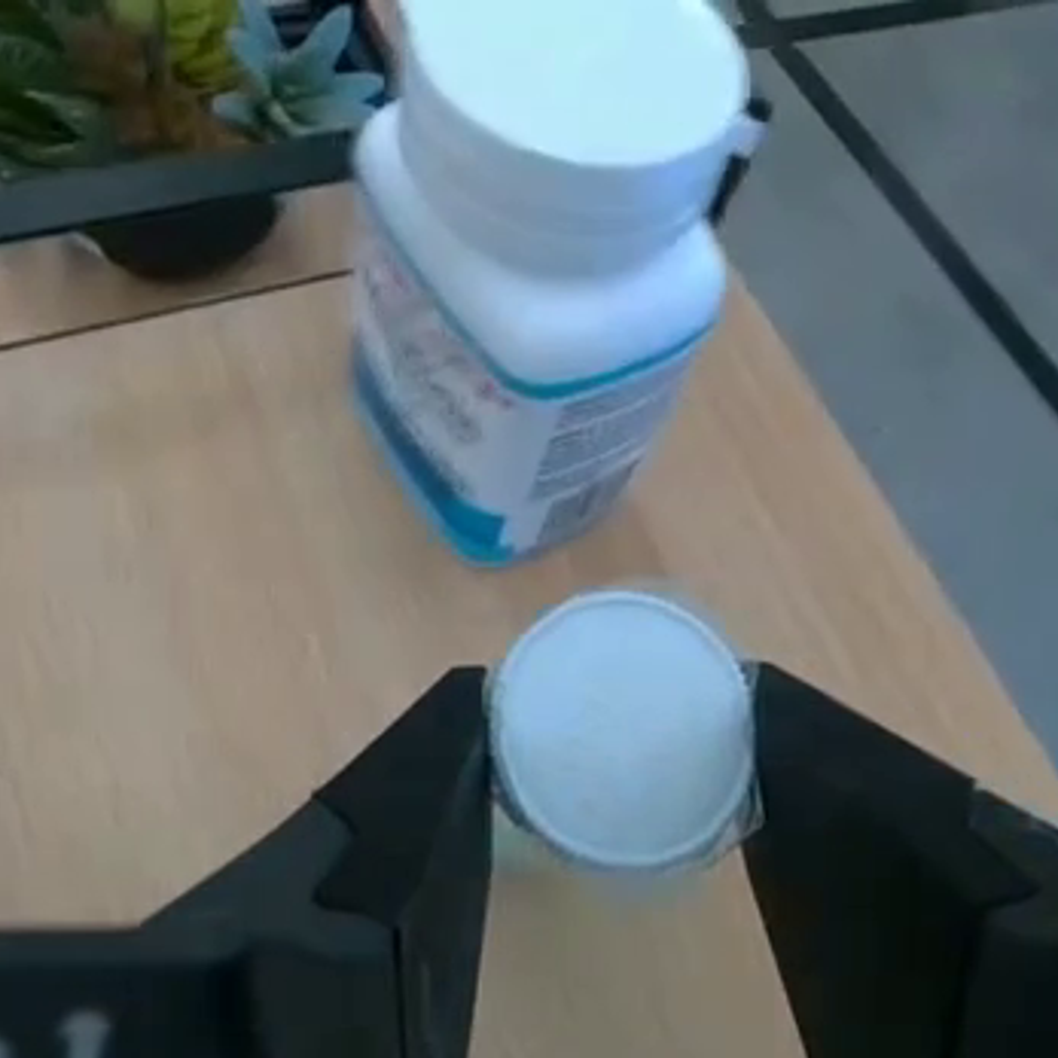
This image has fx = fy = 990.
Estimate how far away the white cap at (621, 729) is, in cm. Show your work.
Real size ≈ 2.7 cm
Endpoints: (615, 589), (628, 869)
Size in pixels = √((628 − 615)² + (869 − 589)²) = 280 px
Depth = focal length × real size ÷ size in pixels = 990 × 2.7 ÷ 280 = 9.5 cm
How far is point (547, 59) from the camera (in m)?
0.11
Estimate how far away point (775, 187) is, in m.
1.73
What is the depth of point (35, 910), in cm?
13.5
